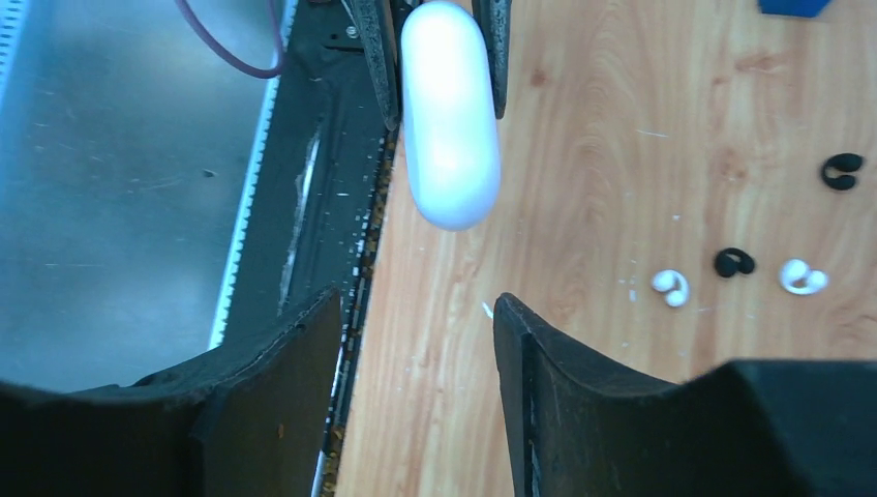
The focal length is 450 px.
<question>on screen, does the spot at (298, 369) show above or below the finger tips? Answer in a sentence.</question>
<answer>The spot at (298, 369) appears below the finger tips in the image.</answer>
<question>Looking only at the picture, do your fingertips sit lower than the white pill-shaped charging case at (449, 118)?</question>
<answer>Yes.</answer>
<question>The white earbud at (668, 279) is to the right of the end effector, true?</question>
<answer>yes</answer>
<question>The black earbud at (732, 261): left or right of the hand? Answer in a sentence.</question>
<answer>With respect to the fingers, the black earbud at (732, 261) is located on the right.</answer>
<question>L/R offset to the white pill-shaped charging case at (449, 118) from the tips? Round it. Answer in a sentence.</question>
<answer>The side offset from the fingertips to the white pill-shaped charging case works out to 1 centimetre to the right.</answer>
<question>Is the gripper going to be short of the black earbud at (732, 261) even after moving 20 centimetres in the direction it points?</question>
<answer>no</answer>
